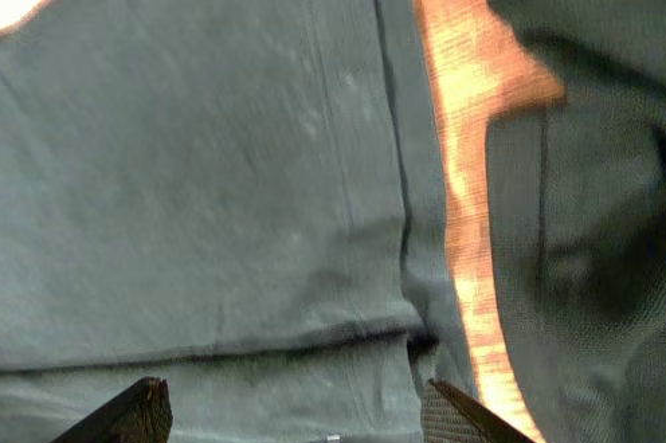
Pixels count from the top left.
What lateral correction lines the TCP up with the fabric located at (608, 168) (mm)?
right by 84mm
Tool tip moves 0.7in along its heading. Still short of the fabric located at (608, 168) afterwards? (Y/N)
Y
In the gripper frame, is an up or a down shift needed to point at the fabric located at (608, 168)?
up
